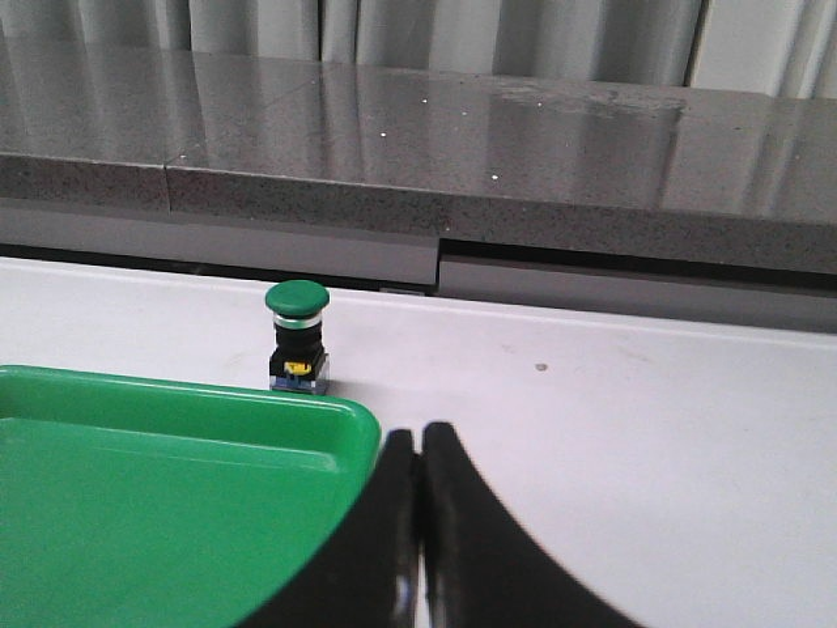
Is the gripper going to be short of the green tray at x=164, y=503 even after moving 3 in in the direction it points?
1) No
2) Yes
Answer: 2
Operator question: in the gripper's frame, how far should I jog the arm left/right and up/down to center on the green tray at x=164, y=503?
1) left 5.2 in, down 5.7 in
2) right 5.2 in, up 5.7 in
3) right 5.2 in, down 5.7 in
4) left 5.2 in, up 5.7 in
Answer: 1
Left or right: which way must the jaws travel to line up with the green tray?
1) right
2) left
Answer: 2
